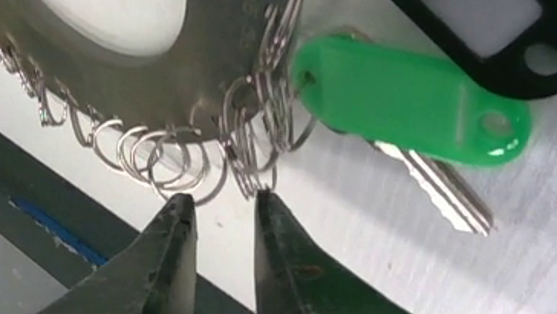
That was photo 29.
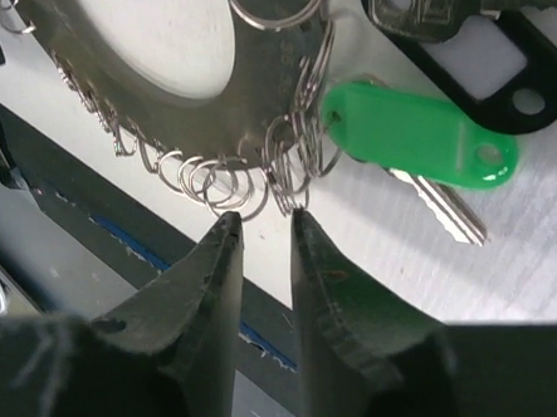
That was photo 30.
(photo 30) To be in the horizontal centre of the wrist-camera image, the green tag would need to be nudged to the left.
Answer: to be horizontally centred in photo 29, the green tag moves left.
